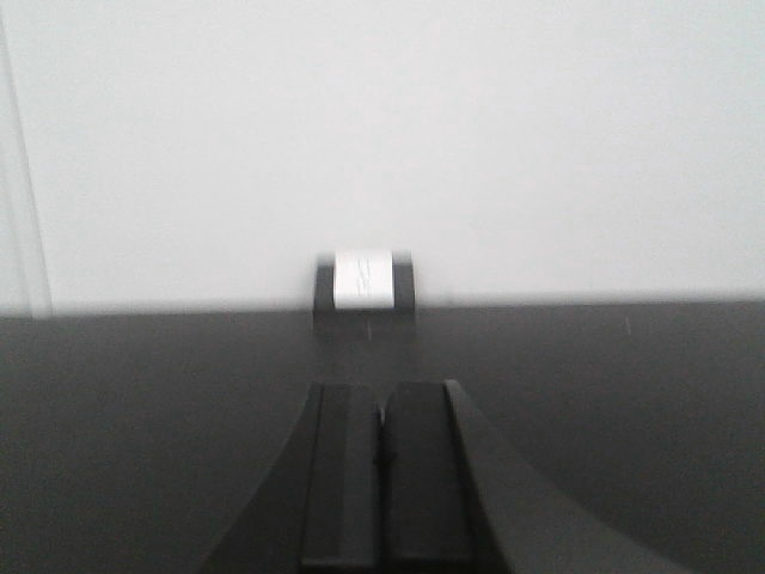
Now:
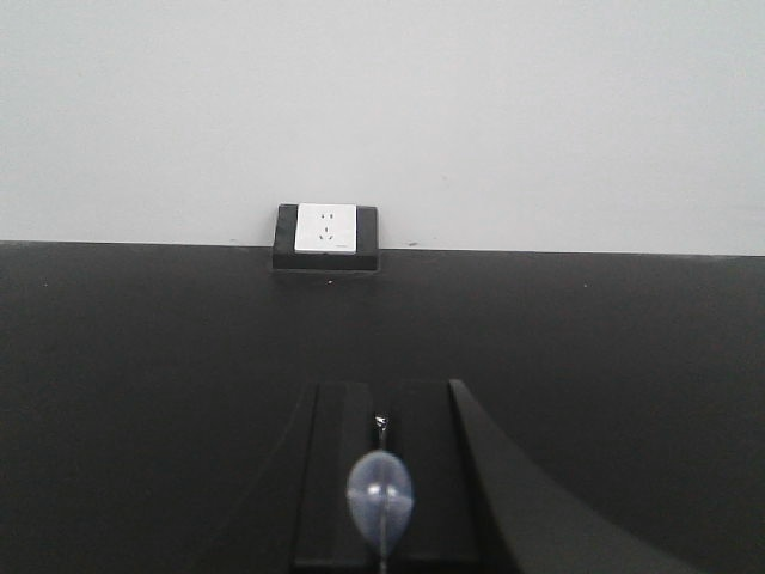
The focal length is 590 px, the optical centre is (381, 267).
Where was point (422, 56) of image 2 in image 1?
[446, 114]
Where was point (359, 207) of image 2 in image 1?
[394, 254]
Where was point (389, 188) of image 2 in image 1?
[421, 239]
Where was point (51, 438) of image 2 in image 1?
[102, 465]
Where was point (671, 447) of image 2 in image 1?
[729, 457]
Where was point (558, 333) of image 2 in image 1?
[601, 362]
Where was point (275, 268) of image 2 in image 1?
[314, 320]
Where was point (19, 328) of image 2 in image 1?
[73, 377]
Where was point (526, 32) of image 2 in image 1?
[543, 86]
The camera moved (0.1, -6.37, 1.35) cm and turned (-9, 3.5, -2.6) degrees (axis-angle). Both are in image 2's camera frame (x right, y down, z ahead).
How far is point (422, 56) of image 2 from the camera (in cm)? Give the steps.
In image 1: (446, 114)
Lens distortion: small
With the camera's turn undone = (446, 114) rotated by (9, -3.5, 2.6) degrees = (422, 14)
Disparity in y = 14 − 56 = -42 px
Pixels from centre = 14 − 267 = -253 px
Depth = (focal length × move down − pixels from centre × move ahead) ÷ disparity = (590 × (-6.37) − (-253) × 1.35) ÷ (-42) = (-3758.3 − (-341.55)) ÷ (-42) = -3416.75 ÷ (-42) = 81.4 cm
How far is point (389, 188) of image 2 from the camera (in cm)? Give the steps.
In image 1: (421, 239)
Lens distortion: small
With the camera's turn undone = (421, 239) rotated by (9, -3.5, 2.6) degrees = (389, 146)
Disparity in y = 146 − 188 = -42 px
Pixels from centre = 146 − 267 = -121 px
Depth = (focal length × move down − pixels from centre × move ahead) ÷ disparity = (590 × (-6.37) − (-121) × 1.35) ÷ (-42) = (-3758.3 − (-163.35)) ÷ (-42) = -3594.95 ÷ (-42) = 85.6 cm
